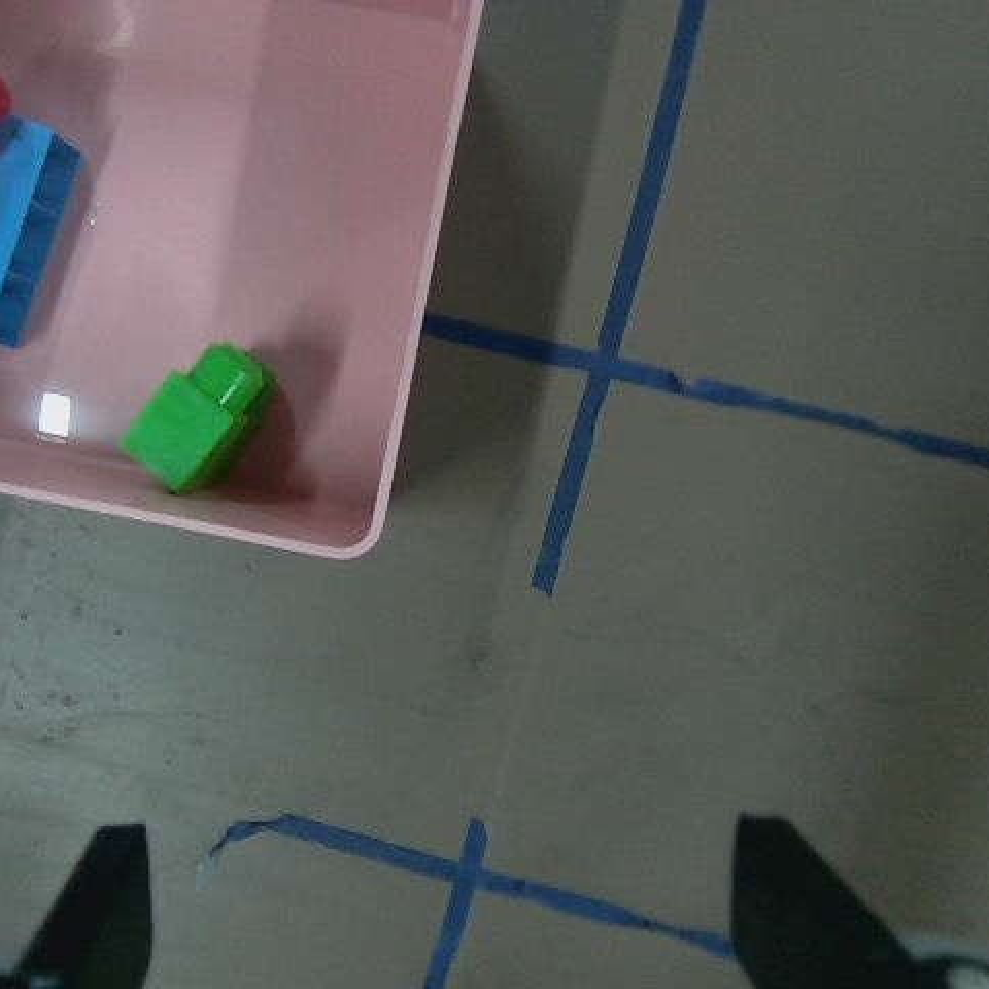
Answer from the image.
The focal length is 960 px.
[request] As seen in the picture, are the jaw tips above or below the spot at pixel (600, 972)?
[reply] above
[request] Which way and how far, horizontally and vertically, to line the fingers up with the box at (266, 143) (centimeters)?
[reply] 5.8 centimetres to the left and 18.7 centimetres up
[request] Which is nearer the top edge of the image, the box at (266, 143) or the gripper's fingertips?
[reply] the box at (266, 143)
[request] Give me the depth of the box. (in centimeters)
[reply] 42.5 centimetres
